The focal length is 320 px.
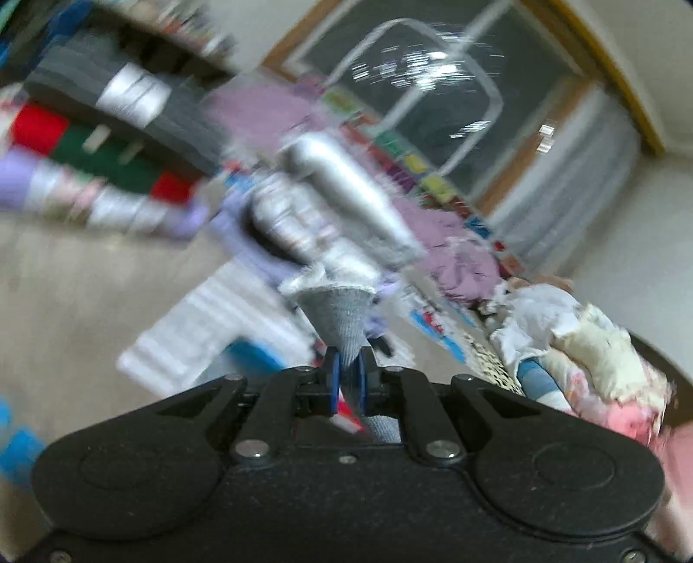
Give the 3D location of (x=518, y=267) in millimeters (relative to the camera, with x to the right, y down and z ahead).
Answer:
(1045, -71, 1780)

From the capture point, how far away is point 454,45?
4.572ft

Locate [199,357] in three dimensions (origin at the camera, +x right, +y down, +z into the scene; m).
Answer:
(-0.107, 0.056, 0.209)

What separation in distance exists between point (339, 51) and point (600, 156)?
1.72 meters

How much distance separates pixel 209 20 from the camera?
1.26 m

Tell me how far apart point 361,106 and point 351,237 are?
4.549ft

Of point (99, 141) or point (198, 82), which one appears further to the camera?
point (198, 82)

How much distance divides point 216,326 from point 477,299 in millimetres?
1378

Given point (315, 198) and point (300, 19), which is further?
point (300, 19)

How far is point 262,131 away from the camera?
3.895 ft

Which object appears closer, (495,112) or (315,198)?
(315,198)

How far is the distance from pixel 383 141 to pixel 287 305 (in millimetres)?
1432

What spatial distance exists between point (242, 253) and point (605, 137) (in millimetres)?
2269

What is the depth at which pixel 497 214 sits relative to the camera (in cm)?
172.2

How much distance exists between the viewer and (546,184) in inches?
62.99

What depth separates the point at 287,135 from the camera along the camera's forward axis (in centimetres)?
122.8

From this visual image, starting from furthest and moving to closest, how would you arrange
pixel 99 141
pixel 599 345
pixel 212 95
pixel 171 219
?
pixel 212 95
pixel 599 345
pixel 171 219
pixel 99 141

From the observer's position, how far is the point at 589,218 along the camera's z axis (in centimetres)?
161.3

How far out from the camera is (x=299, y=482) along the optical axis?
0.05 meters

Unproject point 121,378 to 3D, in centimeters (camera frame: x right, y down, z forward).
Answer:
(-13.2, 5.8, 14.7)

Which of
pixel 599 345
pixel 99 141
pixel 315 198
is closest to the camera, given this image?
pixel 99 141

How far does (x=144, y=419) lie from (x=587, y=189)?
7.331 ft

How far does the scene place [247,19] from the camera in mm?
1299
